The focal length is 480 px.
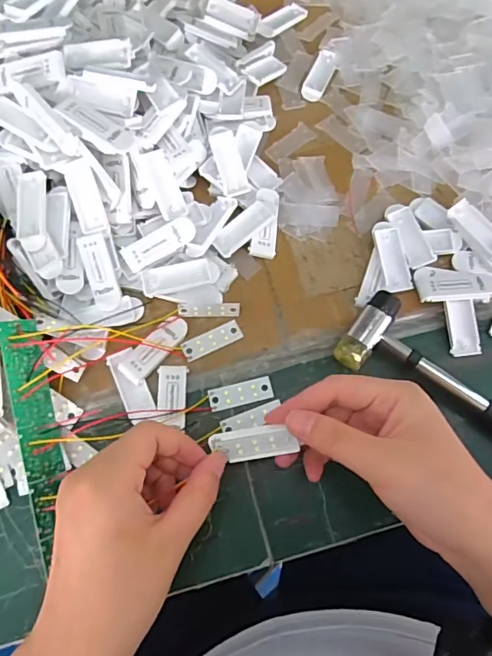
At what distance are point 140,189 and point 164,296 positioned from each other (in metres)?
0.09

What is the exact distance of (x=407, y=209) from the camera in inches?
15.04

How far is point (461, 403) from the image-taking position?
1.116 feet

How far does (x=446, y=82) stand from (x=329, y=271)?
20.1cm

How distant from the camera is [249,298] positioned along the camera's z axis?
370 millimetres

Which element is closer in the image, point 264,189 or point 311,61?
point 264,189

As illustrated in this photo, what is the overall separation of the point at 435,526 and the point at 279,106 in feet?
1.18

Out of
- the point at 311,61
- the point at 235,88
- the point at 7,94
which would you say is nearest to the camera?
the point at 7,94

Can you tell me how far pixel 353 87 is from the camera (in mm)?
436

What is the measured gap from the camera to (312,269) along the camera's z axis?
0.38 metres

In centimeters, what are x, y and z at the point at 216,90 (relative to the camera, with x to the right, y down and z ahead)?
(-2.5, -19.8, 39.6)

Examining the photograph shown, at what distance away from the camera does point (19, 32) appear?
0.34 metres

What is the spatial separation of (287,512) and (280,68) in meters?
0.38

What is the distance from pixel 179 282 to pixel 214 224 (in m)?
0.05

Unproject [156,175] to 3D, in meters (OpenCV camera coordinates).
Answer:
(-0.068, -0.116, 0.360)

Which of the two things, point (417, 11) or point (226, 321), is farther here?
point (417, 11)

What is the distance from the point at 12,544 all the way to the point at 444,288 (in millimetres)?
353

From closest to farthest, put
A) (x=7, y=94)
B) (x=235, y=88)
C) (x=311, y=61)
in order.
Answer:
(x=7, y=94), (x=235, y=88), (x=311, y=61)

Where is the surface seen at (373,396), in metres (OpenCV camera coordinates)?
(0.072, 0.038, 0.268)

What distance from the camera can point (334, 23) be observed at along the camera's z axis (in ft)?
1.53

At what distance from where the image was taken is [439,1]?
0.45 meters

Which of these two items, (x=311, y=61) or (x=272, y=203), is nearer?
(x=272, y=203)

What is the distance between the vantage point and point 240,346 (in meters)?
0.36
